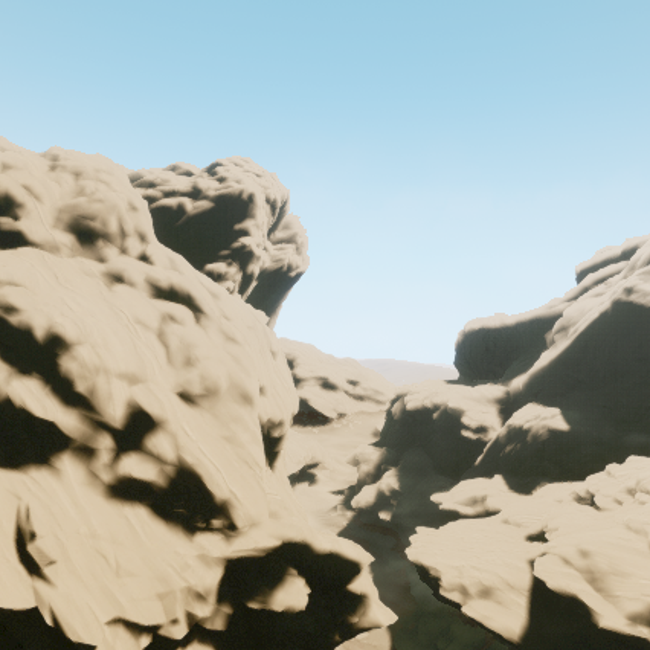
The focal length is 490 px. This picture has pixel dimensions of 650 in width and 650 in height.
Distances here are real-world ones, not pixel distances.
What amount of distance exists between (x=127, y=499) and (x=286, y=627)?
9.56m

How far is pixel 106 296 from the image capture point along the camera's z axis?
30693 millimetres

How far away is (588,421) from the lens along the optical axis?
2167 inches

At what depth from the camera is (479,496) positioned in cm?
5184

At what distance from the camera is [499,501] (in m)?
49.2

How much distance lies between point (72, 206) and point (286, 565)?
27819 millimetres

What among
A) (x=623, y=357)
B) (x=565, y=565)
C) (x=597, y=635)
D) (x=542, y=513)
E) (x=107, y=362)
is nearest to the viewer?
(x=107, y=362)

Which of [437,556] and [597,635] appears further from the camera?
[437,556]

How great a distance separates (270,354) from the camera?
125ft

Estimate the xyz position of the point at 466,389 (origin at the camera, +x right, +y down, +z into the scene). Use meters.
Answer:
(20.63, 9.60, 69.73)

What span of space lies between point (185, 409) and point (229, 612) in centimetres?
1056

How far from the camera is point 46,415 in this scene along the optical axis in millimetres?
23019

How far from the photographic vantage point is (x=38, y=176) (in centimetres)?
3604

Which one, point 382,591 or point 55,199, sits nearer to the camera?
point 55,199

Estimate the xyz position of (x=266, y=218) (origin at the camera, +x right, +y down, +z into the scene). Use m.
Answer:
(-6.86, -12.44, 59.12)

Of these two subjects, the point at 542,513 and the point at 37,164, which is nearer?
the point at 37,164

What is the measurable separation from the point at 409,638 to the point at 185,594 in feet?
118

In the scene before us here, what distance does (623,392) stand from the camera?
2258 inches

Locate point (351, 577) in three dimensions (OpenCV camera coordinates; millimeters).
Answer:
(1394, 12914, 24283)

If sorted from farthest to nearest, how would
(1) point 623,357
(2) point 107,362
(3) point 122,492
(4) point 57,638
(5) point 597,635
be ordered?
(1) point 623,357, (5) point 597,635, (2) point 107,362, (3) point 122,492, (4) point 57,638

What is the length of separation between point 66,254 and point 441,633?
47.8 m

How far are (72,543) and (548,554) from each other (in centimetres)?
2915

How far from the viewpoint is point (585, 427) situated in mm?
53959
